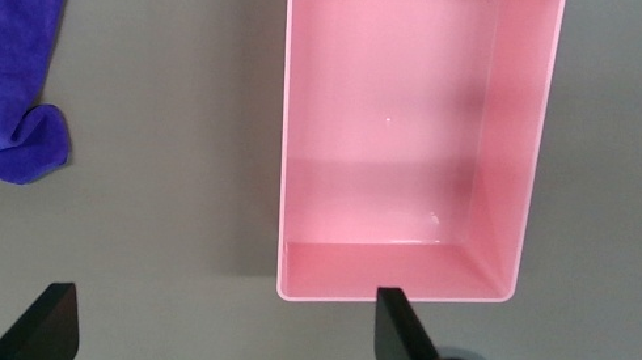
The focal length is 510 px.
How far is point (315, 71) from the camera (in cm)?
54.5
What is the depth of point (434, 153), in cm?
57.0
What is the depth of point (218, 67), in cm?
54.4
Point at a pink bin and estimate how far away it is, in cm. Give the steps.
Pixel: (417, 71)
Edges: (284, 133), (539, 142)
Apparent size = sqrt((539 - 284)^2 + (142 - 133)^2) = 255 px
Actual size ≈ 25.2 cm
Depth = focal length * actual size / apparent size = 510 * 25.2 / 255 = 50.4 cm
